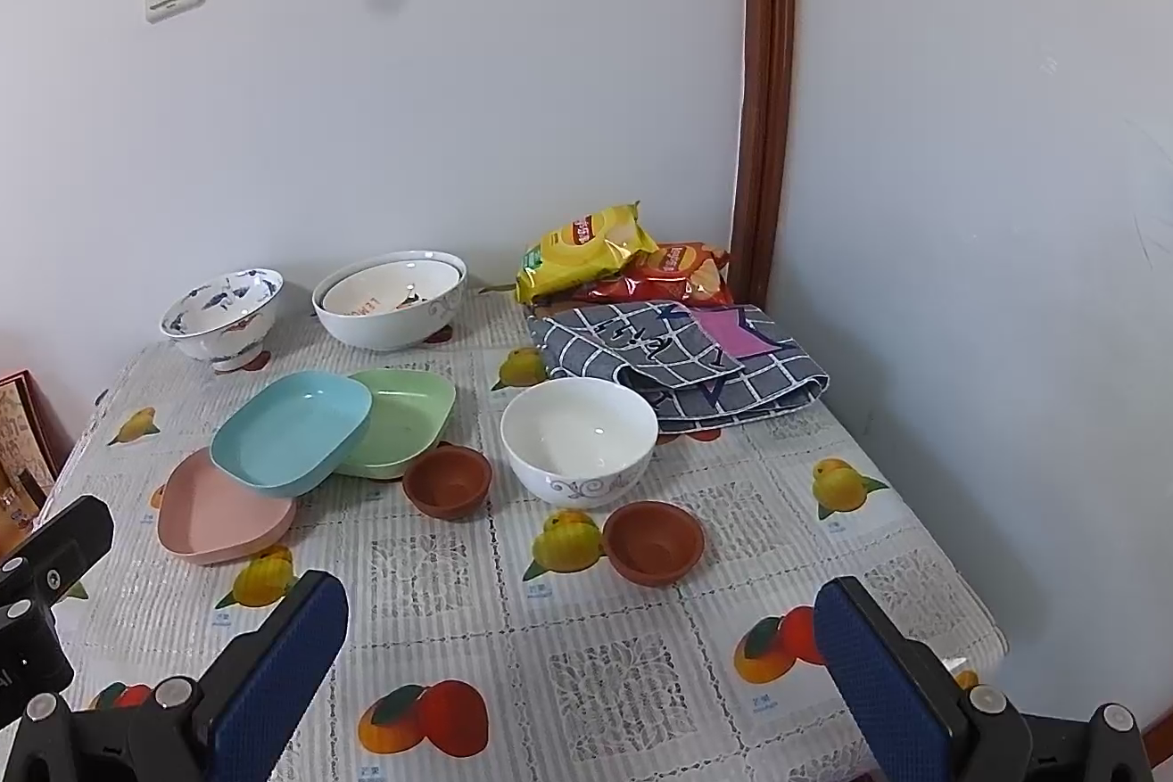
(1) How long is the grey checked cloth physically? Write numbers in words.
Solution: Twenty-eight centimetres.
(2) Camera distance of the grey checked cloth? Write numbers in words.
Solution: Fifty-five centimetres.
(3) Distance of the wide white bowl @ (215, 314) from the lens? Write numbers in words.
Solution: Sixty-four centimetres.
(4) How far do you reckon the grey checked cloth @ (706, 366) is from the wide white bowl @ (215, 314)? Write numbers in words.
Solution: Sixty-six centimetres.
